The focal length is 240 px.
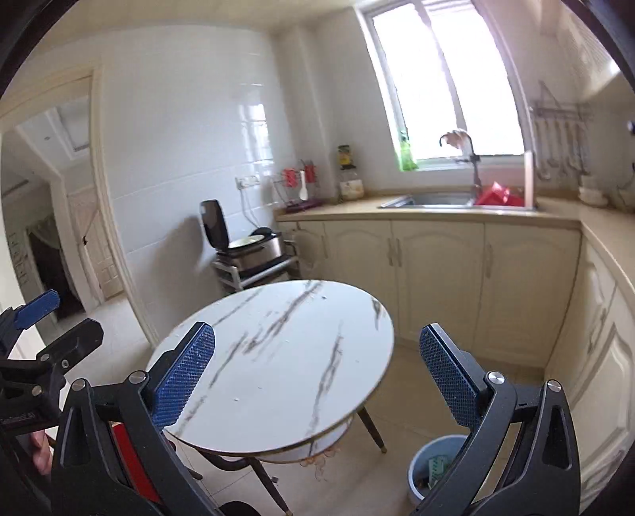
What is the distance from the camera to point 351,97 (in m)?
1.490

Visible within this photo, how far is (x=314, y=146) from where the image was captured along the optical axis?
5.461ft

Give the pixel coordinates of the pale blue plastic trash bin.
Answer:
[431,464]

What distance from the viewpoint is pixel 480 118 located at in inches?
41.28

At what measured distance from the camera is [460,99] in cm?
107.8

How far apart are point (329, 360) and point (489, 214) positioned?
0.795 m

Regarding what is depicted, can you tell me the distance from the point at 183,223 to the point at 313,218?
2.468 ft

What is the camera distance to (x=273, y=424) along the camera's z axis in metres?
0.285

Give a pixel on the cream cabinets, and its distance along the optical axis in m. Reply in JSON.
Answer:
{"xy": [437, 274], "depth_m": 0.990}

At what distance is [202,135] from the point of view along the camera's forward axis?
1.237 m

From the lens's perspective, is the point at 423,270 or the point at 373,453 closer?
the point at 373,453

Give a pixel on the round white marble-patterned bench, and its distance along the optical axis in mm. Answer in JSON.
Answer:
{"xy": [278, 357], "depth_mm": 432}

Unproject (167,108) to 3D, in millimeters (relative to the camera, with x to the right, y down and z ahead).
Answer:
(-856, -851, 1050)

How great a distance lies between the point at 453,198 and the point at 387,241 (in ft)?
1.787

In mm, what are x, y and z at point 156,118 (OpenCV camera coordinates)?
(-897, -775, 1016)

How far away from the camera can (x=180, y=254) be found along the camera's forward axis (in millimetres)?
1232

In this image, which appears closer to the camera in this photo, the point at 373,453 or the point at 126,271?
the point at 373,453

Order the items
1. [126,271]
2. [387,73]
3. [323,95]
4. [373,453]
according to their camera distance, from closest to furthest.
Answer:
[373,453]
[126,271]
[387,73]
[323,95]

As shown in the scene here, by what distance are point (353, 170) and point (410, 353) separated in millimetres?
1262

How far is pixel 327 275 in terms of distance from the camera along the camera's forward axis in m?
1.468
